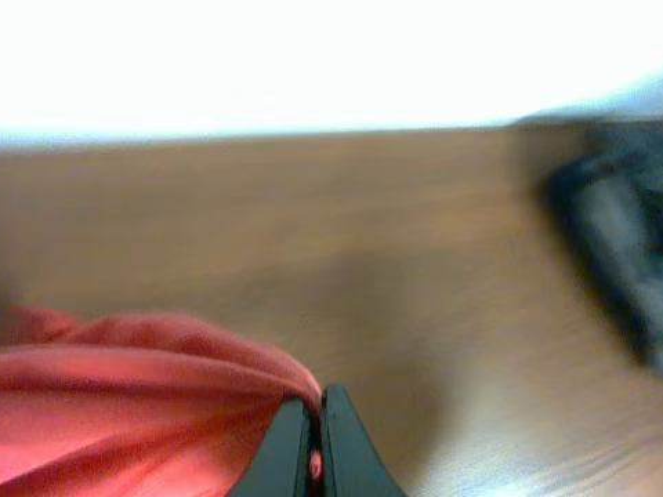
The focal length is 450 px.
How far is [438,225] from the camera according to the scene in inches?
19.52

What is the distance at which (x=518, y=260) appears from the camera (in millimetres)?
522

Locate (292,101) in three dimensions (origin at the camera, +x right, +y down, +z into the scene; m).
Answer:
(-0.037, -0.138, 0.419)

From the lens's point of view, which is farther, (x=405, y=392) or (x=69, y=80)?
(x=405, y=392)

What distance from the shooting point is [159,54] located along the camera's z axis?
0.32m

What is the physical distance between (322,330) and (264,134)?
0.20 meters

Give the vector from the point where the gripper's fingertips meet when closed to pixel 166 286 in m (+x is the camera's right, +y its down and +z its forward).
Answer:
(-0.132, -0.003, 0.268)

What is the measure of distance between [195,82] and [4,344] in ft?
0.79

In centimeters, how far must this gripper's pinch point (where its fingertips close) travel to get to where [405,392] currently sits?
33.5

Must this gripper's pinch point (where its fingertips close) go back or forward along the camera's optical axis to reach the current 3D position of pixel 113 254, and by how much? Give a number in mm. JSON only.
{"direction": "forward", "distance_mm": 262}

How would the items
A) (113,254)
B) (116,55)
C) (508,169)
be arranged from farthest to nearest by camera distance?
(508,169) > (113,254) > (116,55)

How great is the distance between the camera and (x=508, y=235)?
1.741 feet

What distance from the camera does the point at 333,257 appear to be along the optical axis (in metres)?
0.43

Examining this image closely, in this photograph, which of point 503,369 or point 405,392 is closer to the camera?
point 405,392

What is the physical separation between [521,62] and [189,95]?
0.34 m

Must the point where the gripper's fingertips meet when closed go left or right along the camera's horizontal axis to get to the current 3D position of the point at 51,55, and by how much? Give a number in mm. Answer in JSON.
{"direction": "left", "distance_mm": 183}

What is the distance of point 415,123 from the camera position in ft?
1.74

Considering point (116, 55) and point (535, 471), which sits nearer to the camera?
point (116, 55)

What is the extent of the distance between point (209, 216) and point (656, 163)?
0.50 m

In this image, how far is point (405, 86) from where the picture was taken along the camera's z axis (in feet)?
1.47

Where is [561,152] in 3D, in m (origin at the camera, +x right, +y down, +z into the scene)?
(0.320, -0.134, 0.629)

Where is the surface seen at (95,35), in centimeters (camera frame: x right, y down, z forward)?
(-15.4, -13.9, 28.7)

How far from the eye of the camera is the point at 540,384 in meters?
0.47

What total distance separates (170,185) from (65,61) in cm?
12.6

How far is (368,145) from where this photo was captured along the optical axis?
0.50 meters

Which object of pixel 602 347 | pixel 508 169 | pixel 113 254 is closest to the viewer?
pixel 113 254

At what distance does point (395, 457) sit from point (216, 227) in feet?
0.83
